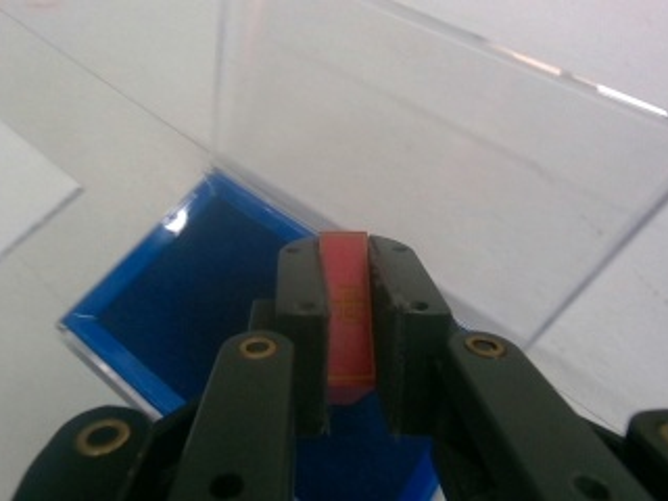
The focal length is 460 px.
the blue case at [195, 303] depth from viewpoint: 160mm
the spot at pixel [456, 353] depth from viewpoint: 71mm
the lid at [443, 147] depth from viewpoint: 214mm
the spot at pixel [165, 316] depth from viewpoint: 157mm
